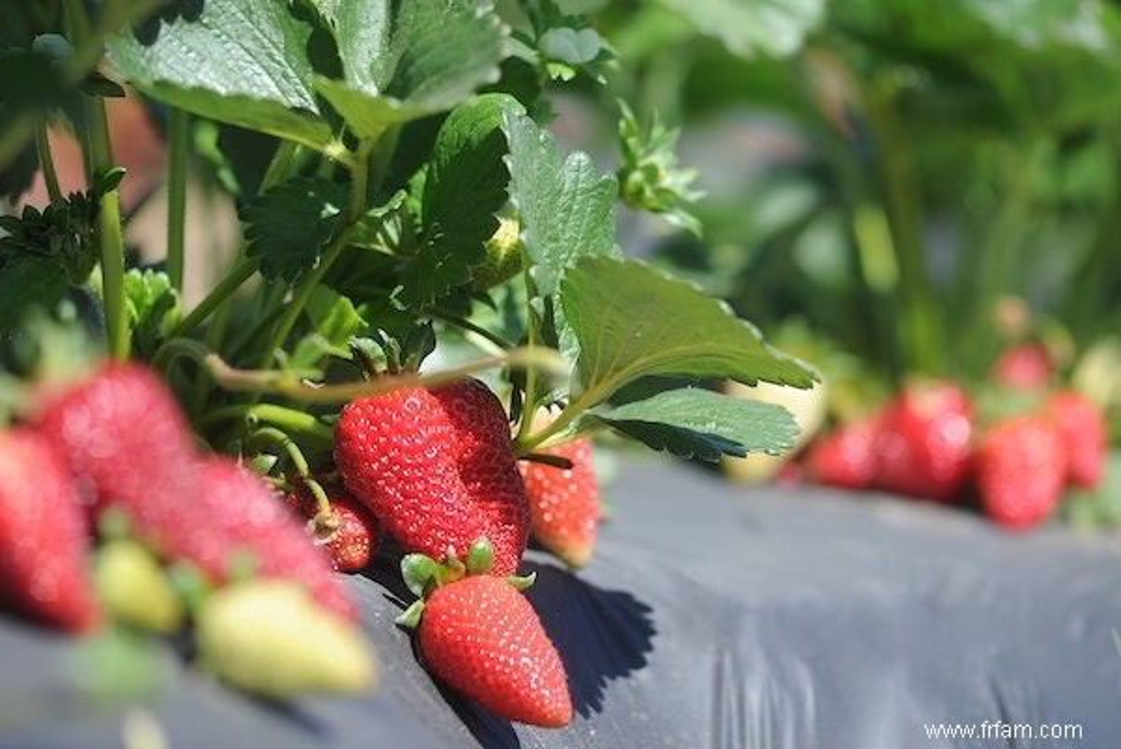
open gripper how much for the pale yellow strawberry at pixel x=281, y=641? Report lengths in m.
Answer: 0.019 m
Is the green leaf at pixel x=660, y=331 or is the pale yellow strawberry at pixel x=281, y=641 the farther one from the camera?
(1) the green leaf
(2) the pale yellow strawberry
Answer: 1
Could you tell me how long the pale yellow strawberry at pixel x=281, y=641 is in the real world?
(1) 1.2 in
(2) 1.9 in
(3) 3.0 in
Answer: 1
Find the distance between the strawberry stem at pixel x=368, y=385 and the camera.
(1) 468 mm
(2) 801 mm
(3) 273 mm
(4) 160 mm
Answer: 1
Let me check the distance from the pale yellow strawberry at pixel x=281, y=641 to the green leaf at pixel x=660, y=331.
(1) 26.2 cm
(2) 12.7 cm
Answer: 2
